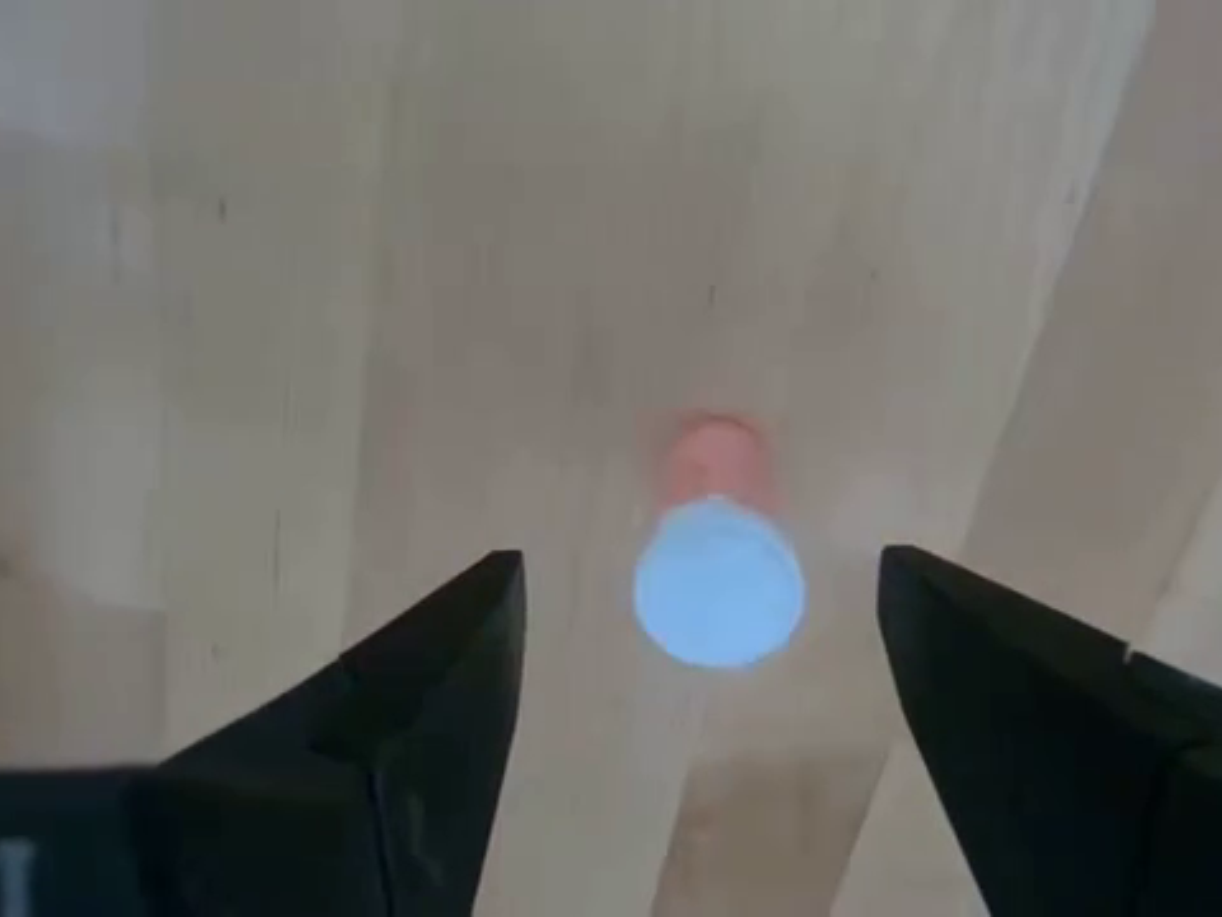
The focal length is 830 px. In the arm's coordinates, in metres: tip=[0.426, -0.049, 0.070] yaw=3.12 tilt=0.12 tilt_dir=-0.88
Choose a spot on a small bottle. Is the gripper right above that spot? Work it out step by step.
Small bottle: pixel (719, 589)
Where the gripper would land: (703, 548)
Offset right in the image ≈ 0.003 m
Offset up in the image ≈ -0.006 m
Image right, in the arm's axes = (cos(yaw), sin(yaw)) = (cos(3.12), sin(3.12)) = (-1.000, 0.022)
Image up, in the arm's axes = (-sin(yaw), cos(yaw)) = (-0.022, -1.000)
Move = offset right × image right + offset up × image up = 0.003 × (-1.000, 0.022) + (-0.006) × (-0.022, -1.000) = (-0.003, 0.006) m
Target = tip + move = (0.426, -0.049) + (-0.003, 0.006) = (0.423, -0.043) m
Distance to move = √((-0.003)² + 0.006²) = 0.007 m
Lined up (within 0.02 m)? 0.007 < 0.02, so yes
